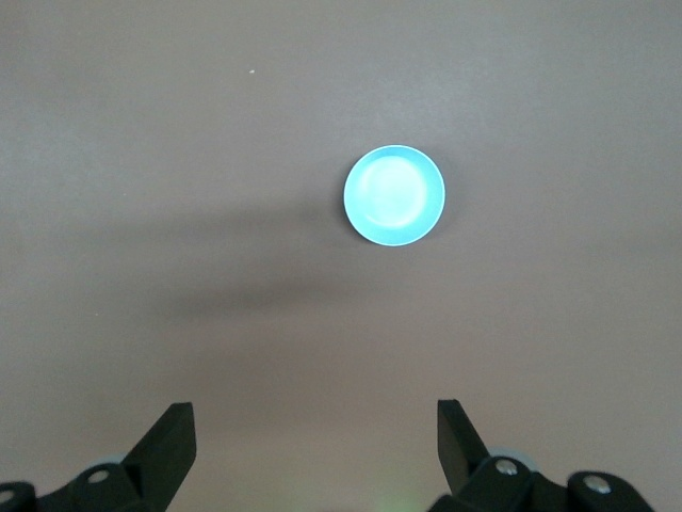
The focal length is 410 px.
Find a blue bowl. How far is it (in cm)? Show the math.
Pixel: (394, 192)
Edge pixels: (344, 195), (444, 195)
Span in the image = 444 - 344 = 100 px
True span: about 12.3 cm
Depth = focal length * true span / span in the image = 410 * 12.3 / 100 = 50.4 cm
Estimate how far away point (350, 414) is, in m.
0.612
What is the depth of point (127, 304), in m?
0.575
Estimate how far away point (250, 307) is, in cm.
57.3
